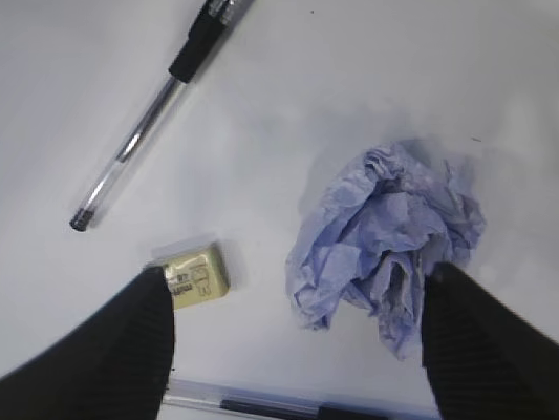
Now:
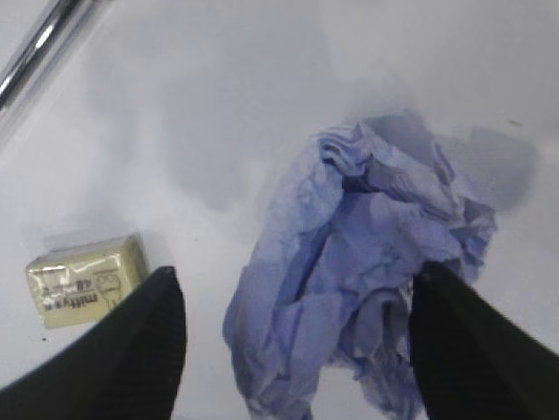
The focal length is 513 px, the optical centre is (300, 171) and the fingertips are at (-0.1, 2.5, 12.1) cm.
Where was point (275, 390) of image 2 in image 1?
[306, 294]
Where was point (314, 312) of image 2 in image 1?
[339, 253]
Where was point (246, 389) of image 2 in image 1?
[289, 289]
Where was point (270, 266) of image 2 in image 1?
[316, 219]
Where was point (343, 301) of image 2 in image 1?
[362, 254]
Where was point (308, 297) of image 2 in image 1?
[337, 244]
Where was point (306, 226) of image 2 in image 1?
[346, 203]
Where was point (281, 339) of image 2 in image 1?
[315, 265]
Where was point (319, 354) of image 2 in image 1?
[338, 279]
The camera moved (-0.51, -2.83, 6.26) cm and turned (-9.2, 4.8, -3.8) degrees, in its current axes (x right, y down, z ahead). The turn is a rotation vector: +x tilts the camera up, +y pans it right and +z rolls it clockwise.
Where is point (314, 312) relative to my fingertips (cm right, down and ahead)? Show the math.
Match in image 1: (339, 253)
Lens distortion: small
With the camera's turn undone = (339, 253) rotated by (9.2, -4.8, 3.8) degrees = (293, 171)
Shift in y = 171 − 312 = -141 px
Pixels from centre = 171 − 171 = 0 px
Depth = (focal length × move down − pixels from centre × move ahead) / shift = (513 × (-2.83) − 0 × 6.26) / (-141) = (-1451.79 − 0) / (-141) = -1451.79 / (-141) = 10.3 cm
Right of the camera = (x − centre x) × depth / focal length = (314 − 300) × 10.3 / 513 = 0.3 cm
Down from the camera = (y − centre y) × depth / focal length = (312 − 171) × 10.3 / 513 = 2.8 cm
Offset = (right, down, depth) − fingertips = (0.3, 2.8, 10.3) − (-0.1, 2.5, 12.1) = (0.4, 0.3, -1.8) cm
Would closing now pinch that exact spot? yes
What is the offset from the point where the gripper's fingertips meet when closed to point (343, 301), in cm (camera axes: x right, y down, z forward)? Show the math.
Match in image 1: (362, 254)
Lens distortion: small
With the camera's turn undone = (362, 254) rotated by (9.2, -4.8, 3.8) degrees = (315, 173)
Shift in y = 173 − 301 = -128 px
Pixels from centre = 173 − 171 = 2 px
Depth = (focal length × move down − pixels from centre × move ahead) / shift = (513 × (-2.83) − 2 × 6.26) / (-128) = (-1451.79 − 12.52) / (-128) = -1464.31 / (-128) = 11.4 cm
Right of the camera = (x − centre x) × depth / focal length = (343 − 300) × 11.4 / 513 = 1.0 cm
Down from the camera = (y − centre y) × depth / focal length = (301 − 171) × 11.4 / 513 = 2.9 cm
Offset = (right, down, depth) − fingertips = (1.0, 2.9, 11.4) − (-0.1, 2.5, 12.1) = (1.1, 0.4, -0.7) cm
Would closing now pinch that exact spot? yes
